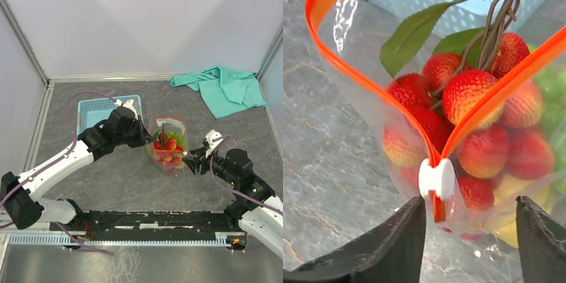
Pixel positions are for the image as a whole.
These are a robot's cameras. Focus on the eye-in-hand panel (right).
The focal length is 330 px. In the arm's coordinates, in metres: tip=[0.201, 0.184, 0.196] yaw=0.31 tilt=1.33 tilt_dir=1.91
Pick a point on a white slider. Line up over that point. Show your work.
White slider: at (436, 177)
Spot straight below the gripper: (494, 262)
Offset right in the image ≈ -0.011 m
Offset up in the image ≈ 0.005 m
Image right, in the arm's axes = (cos(yaw), sin(yaw)) = (cos(0.31), sin(0.31)) = (0.952, 0.305)
Image up, in the arm's axes = (-sin(yaw), cos(yaw)) = (-0.305, 0.952)
Move = offset right × image right + offset up × image up = -0.011 × (0.952, 0.305) + 0.005 × (-0.305, 0.952) = (-0.012, 0.001) m
New position = tip + move = (0.201, 0.184) + (-0.012, 0.001) = (0.189, 0.185) m
Length of the move = √((-0.012)² + 0.001²) = 0.012 m
Already lined up (within 0.02 m)? 0.012 < 0.02, so yes
